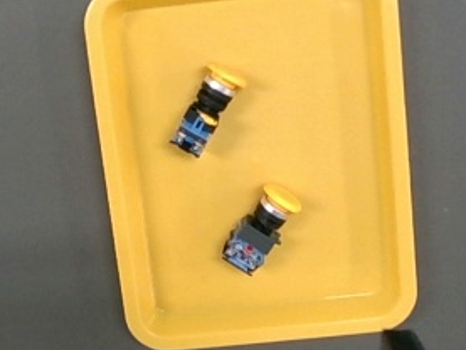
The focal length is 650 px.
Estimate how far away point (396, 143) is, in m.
0.573
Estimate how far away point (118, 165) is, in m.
0.572
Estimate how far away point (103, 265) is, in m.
0.615
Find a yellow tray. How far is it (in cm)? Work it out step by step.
Location: (313, 125)
Edges: (104, 169), (405, 140)
Size in pixels = √((405 - 104)² + (169 - 140)²) = 302 px
True size ≈ 26.6 cm
Depth = focal length · true size / size in pixels = 650 · 26.6 / 302 = 57.3 cm
